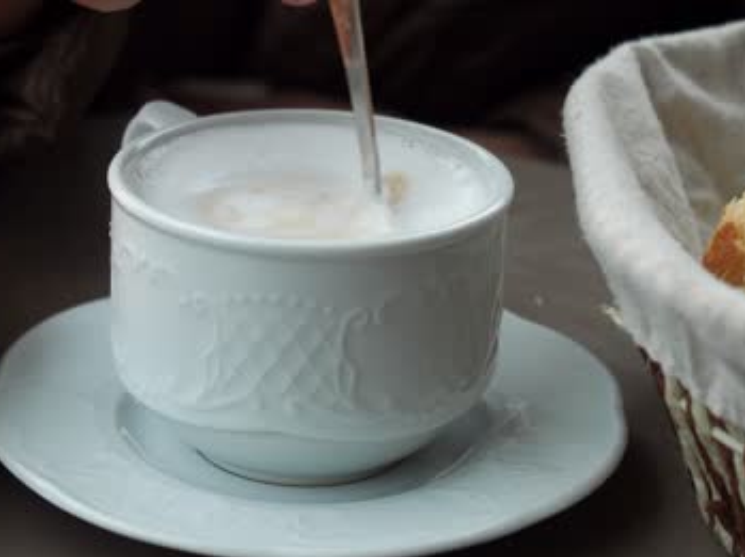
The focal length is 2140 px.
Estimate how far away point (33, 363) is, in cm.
53.6
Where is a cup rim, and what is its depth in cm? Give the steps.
Pixel: (308, 246)
Edge pixels: (107, 178), (509, 199)
Apparent size = √((509 - 107)² + (199 - 178)²) = 403 px
Physical size ≈ 8.8 cm
Depth = focal length × physical size / apparent size = 2140 × 8.8 / 403 = 46.7 cm
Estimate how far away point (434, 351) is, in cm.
47.5
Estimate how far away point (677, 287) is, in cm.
42.1
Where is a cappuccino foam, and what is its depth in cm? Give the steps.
Pixel: (308, 182)
Edge pixels: (129, 173), (492, 195)
Apparent size = √((492 - 129)² + (195 - 173)²) = 364 px
Physical size ≈ 8.6 cm
Depth = focal length × physical size / apparent size = 2140 × 8.6 / 364 = 50.6 cm
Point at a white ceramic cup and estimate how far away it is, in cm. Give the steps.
Pixel: (302, 321)
Edge pixels: (114, 295), (494, 342)
Apparent size = √((494 - 114)² + (342 - 295)²) = 383 px
Physical size ≈ 8.4 cm
Depth = focal length × physical size / apparent size = 2140 × 8.4 / 383 = 46.9 cm
